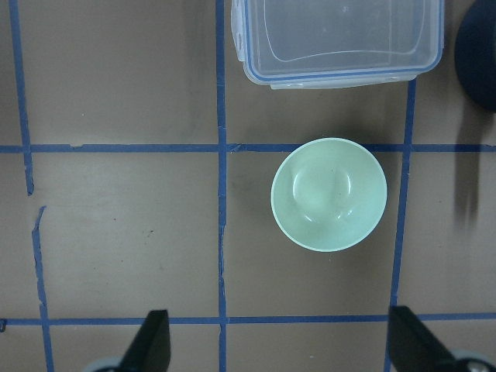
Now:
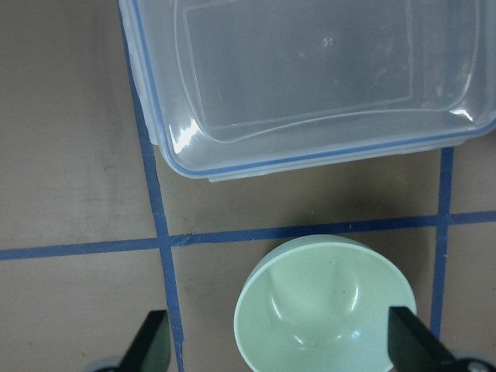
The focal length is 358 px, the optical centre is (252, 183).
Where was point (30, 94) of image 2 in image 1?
[151, 39]
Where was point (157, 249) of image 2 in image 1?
[217, 153]
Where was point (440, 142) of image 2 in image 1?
[404, 74]
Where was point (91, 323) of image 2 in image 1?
[162, 205]
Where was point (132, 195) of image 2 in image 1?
[206, 112]
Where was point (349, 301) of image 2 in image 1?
[343, 200]
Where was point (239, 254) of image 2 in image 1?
[271, 161]
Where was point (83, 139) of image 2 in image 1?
[180, 72]
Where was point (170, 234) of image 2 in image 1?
[227, 142]
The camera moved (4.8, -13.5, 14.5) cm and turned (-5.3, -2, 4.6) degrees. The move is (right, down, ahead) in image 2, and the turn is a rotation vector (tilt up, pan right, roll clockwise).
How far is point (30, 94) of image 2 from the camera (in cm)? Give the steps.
Same point in image 1: (151, 39)
Lens distortion: small
Without the rotation = (151, 39) rotated by (5.3, 2, -4.6) degrees = (148, 9)
Disparity in x = 148 - 30 = 118 px
Pixels from centre = 148 - 252 = -104 px
Depth = (focal length * move right - pixels from centre * move ahead) / disparity = (358 * 4.8 - (-104) * 14.5) / 118 = (1718.4 - (-1508)) / 118 = 3226.4 / 118 = 27.3 cm
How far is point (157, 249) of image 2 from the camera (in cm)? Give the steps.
Same point in image 1: (217, 153)
Lens distortion: small
Without the rotation = (217, 153) rotated by (5.3, 2, -4.6) degrees = (226, 122)
Disparity in y = 122 - 249 = -127 px
Pixels from centre = 122 - 183 = -61 px
Depth = (focal length * move down - pixels from centre * move ahead) / disparity = (358 * (-13.5) - (-61) * 14.5) / (-127) = (-4833 - (-884.5)) / (-127) = -3948.5 / (-127) = 31.1 cm
